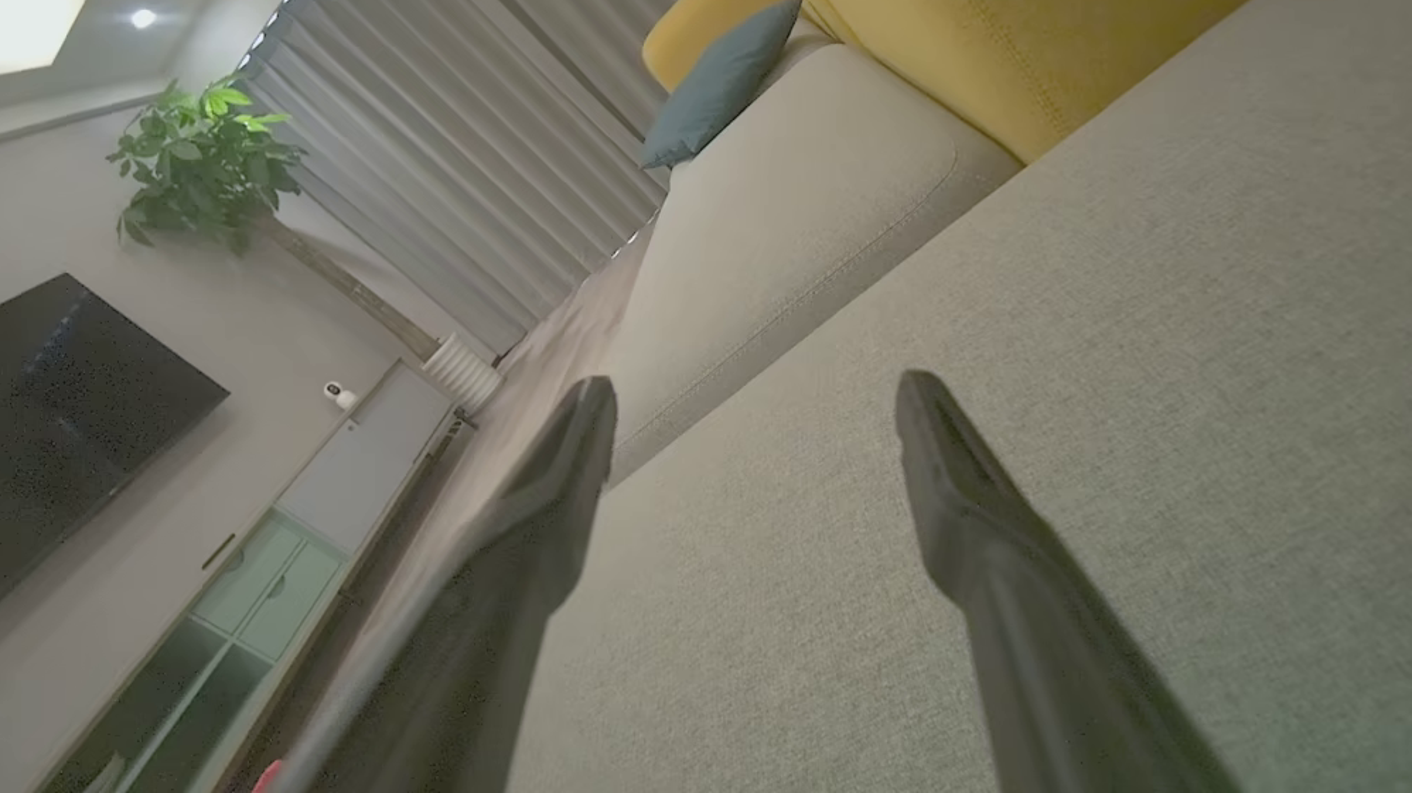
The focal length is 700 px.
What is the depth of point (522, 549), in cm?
7.8
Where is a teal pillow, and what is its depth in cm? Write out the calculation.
Location: (710, 95)
Edges: (658, 166), (785, 1)
Span in pixels = sqrt((785 - 658)^2 + (166 - 1)^2) = 208 px
True span ≈ 51.5 cm
Depth = focal length * true span / span in pixels = 700 * 51.5 / 208 = 173.3 cm
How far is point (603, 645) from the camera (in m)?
0.38
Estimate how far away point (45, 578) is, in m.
2.00
